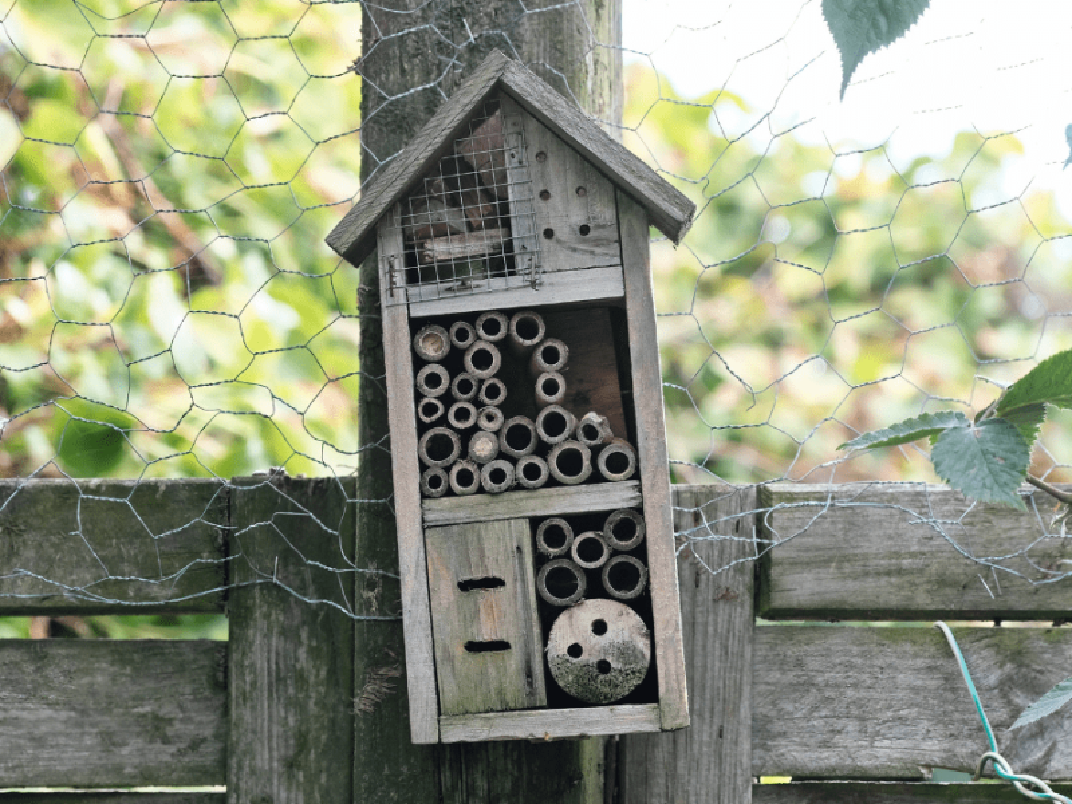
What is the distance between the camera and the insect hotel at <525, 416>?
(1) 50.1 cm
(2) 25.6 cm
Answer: (1)
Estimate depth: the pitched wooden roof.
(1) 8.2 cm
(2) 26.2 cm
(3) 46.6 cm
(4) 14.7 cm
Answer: (3)
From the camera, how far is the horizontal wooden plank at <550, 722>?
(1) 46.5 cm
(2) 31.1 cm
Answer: (1)
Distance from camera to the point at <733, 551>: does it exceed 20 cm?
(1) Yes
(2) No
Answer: (1)
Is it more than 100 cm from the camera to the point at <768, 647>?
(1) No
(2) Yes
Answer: (1)
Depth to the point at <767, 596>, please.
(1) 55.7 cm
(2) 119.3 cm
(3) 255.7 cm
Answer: (1)
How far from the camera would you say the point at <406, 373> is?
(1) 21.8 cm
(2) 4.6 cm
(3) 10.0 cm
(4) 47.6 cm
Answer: (4)
